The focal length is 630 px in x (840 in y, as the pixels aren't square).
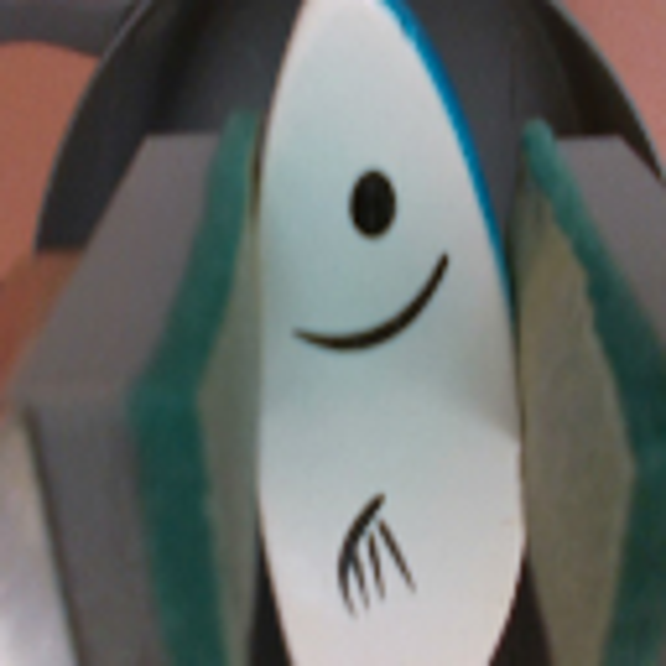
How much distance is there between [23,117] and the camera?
0.18 m

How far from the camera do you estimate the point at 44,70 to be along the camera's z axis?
0.17 metres

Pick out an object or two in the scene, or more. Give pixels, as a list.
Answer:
- silver fish (377,340)

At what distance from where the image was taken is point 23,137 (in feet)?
0.58
